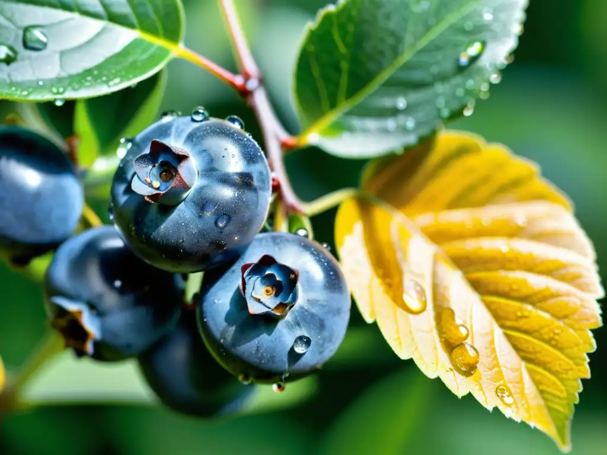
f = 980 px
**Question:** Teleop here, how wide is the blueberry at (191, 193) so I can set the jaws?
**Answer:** roughly 0.6 in

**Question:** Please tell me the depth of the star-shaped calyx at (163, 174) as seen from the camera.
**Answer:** roughly 3.7 in

